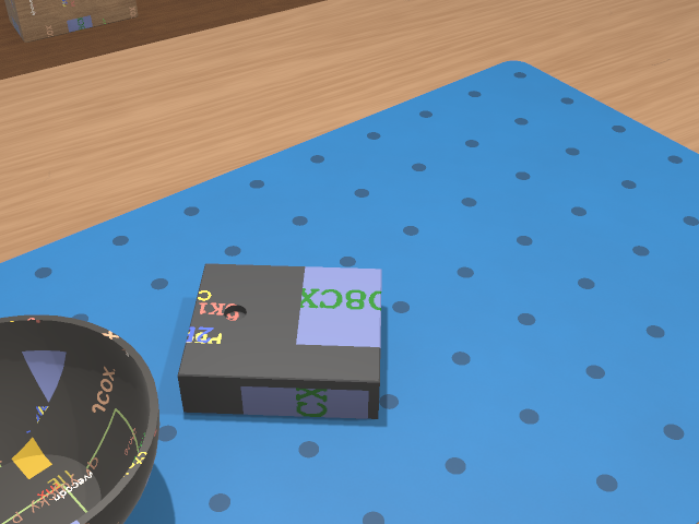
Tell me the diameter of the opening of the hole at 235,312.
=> 0.9 centimeters
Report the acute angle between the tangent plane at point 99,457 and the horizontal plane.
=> 46°
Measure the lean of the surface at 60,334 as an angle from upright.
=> 6°
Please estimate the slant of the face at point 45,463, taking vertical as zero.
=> 90°
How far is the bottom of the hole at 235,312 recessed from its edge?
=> 0.4 centimeters
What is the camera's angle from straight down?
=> 50°
